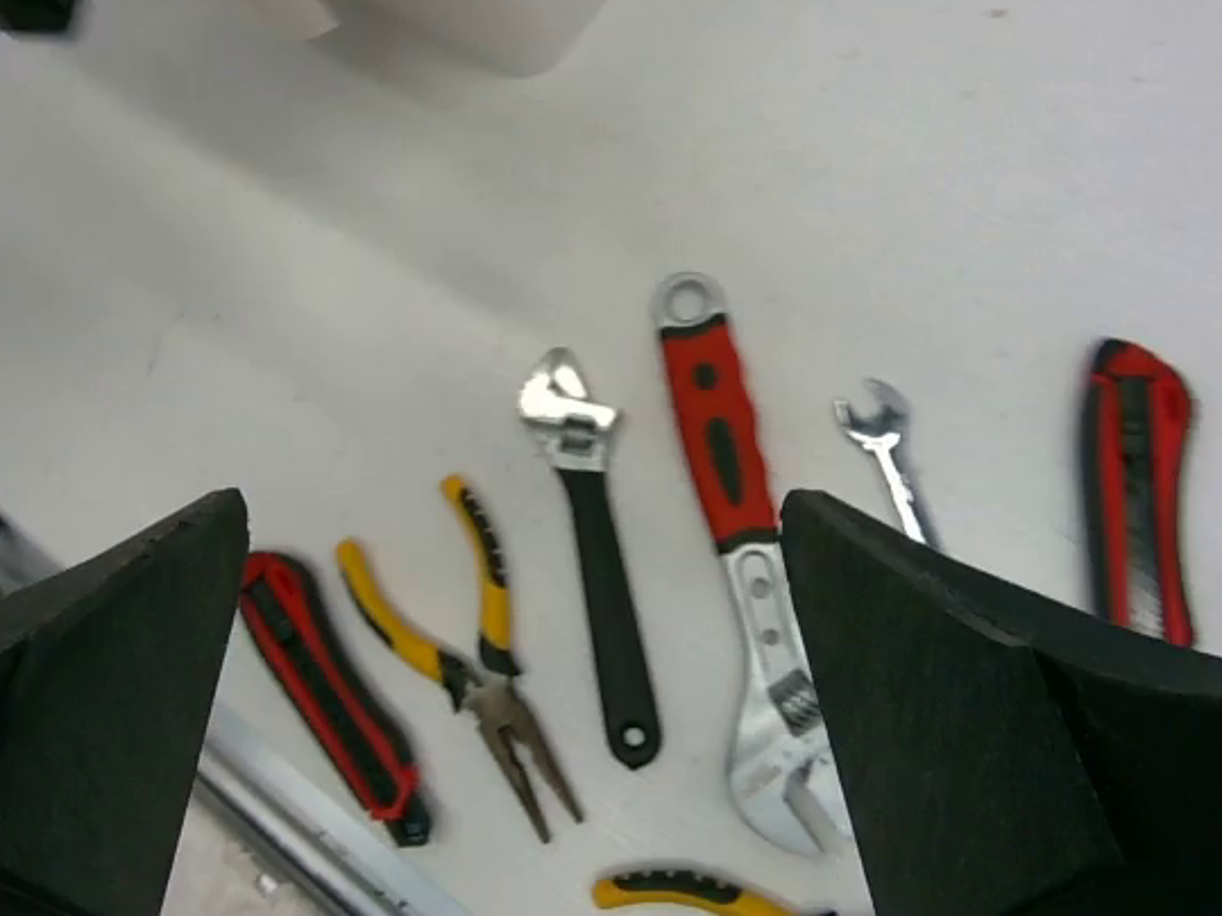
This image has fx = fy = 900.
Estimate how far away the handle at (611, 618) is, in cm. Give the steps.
Actual span ≈ 12.7 cm
Opposite edges: (584, 472), (639, 764)
Apparent span = √((639 − 584)² + (764 − 472)²) = 297 px
Depth = focal length × actual span ÷ apparent span = 900 × 12.7 ÷ 297 = 38.5 cm
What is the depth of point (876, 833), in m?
0.112
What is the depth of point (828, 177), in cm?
43.0
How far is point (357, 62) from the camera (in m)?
0.516
